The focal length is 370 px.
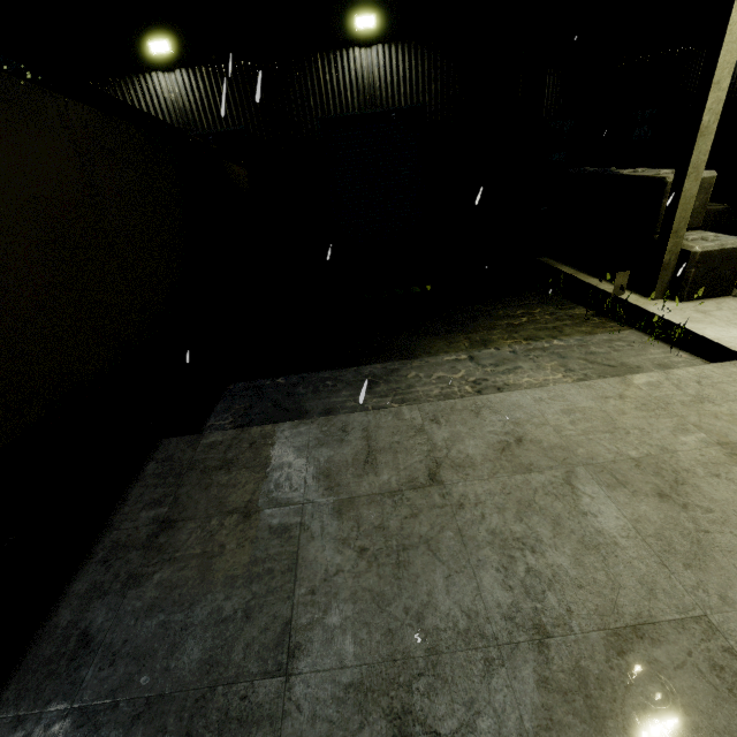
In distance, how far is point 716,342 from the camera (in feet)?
17.3

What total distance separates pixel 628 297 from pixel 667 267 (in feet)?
2.98

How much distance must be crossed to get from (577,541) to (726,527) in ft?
3.44

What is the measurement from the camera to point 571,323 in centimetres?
738

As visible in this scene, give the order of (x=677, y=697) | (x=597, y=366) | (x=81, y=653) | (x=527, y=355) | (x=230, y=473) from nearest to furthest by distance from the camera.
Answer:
(x=677, y=697)
(x=81, y=653)
(x=230, y=473)
(x=597, y=366)
(x=527, y=355)

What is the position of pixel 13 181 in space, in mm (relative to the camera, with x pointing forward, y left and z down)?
(2857, 2755, -1451)

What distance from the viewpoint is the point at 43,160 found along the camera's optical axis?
3.18m

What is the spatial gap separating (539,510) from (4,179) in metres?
4.84

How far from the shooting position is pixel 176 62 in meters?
9.20

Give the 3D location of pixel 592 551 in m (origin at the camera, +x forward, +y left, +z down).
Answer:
(2.59, -1.58, 1.28)

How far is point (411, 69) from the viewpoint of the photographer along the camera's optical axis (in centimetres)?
963

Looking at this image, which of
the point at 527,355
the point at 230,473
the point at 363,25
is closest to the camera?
the point at 230,473

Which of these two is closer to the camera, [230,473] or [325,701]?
[325,701]

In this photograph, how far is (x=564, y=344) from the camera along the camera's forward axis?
650 centimetres

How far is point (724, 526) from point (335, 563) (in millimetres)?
2813

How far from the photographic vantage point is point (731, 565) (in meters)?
2.40

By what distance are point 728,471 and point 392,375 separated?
4134mm

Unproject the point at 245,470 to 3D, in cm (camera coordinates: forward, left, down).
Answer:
(369, 123, 102)

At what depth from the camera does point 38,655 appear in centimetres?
240

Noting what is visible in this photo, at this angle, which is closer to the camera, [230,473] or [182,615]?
[182,615]

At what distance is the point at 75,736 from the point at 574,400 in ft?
15.4

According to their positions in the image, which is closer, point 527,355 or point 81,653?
point 81,653

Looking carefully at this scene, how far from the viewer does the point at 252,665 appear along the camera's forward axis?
2.22 meters
